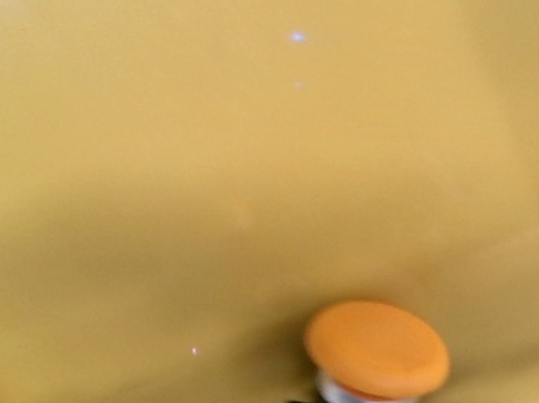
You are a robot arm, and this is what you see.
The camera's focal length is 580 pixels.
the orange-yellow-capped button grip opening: 0.038 metres.
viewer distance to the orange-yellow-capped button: 0.153 metres.
